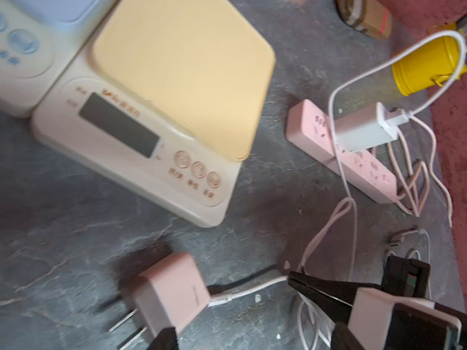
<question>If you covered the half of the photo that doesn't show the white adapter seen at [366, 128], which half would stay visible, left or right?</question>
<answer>right</answer>
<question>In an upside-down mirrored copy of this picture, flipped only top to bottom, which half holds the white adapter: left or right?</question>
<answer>right</answer>
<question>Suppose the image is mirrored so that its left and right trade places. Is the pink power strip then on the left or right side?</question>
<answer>left</answer>
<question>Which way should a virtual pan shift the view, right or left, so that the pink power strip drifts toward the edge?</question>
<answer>left</answer>
